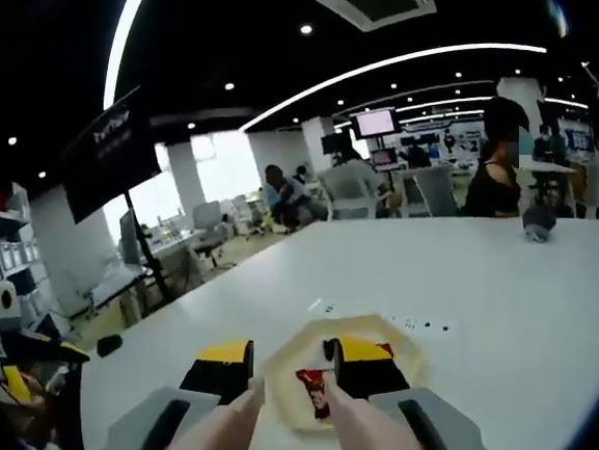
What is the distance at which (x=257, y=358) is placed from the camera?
32.2cm

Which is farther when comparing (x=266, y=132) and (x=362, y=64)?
(x=266, y=132)

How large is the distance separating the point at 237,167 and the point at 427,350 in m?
5.641

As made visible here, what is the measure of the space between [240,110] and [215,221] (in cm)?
286.3

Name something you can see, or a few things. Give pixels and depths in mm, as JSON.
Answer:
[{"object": "red wrapper", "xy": [314, 387], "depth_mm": 225}]

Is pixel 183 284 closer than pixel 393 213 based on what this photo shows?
No

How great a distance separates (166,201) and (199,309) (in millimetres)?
4516

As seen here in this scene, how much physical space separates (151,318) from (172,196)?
14.690ft

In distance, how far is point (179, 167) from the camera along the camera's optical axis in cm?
433.9

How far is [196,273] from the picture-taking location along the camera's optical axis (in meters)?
2.531

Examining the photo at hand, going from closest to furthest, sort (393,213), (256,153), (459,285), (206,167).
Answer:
(459,285) → (393,213) → (206,167) → (256,153)

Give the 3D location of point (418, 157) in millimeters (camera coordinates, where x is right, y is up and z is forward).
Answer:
(922, 533, 1470)

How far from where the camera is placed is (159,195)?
4022 mm

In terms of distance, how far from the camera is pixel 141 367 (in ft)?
1.014

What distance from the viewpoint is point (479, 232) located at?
512 millimetres

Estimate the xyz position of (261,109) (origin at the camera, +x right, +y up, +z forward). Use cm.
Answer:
(-86.4, 266.9, 452.6)

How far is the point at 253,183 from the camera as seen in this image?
18.458ft

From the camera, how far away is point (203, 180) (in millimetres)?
4747
